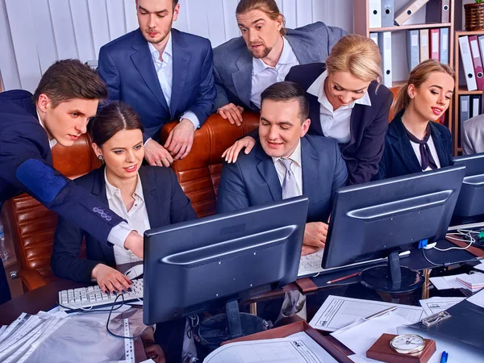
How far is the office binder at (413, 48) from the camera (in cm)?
400.8
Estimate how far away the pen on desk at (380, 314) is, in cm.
147.7
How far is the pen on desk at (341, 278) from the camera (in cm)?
171.8
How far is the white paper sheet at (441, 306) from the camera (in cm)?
153.1
